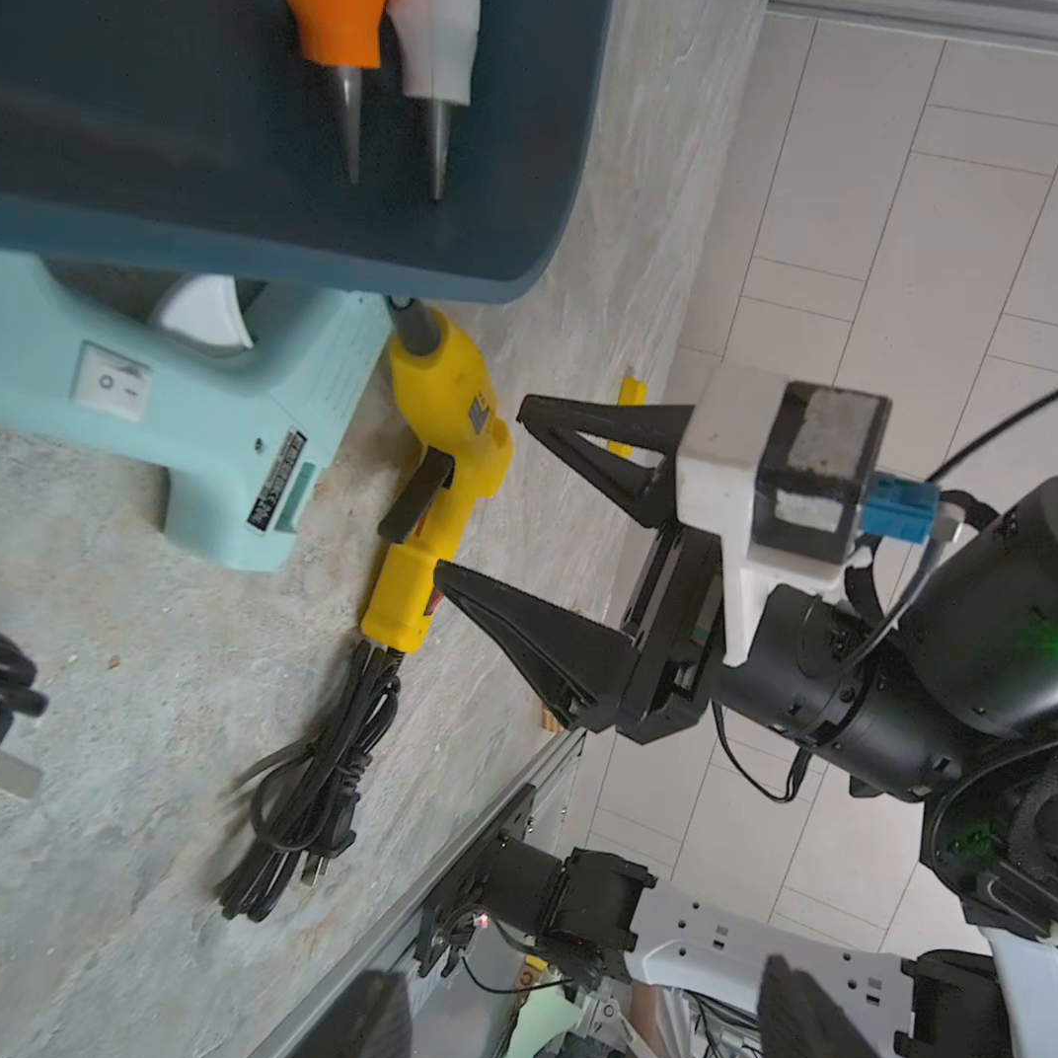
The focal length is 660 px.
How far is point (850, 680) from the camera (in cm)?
25.7
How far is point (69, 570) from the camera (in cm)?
15.5
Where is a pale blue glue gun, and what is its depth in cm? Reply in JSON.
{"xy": [219, 394], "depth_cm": 15.4}
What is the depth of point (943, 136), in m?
0.612
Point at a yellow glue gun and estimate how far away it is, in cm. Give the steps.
Position in the image: (443, 381)
Edge pixels: (428, 629), (454, 326)
Size in the image = √((454 − 428)² + (629 − 326)²) = 304 px
Real size ≈ 11.5 cm
Distance from the camera = focal length × real size ÷ size in the image = 660 × 11.5 ÷ 304 = 25.0 cm
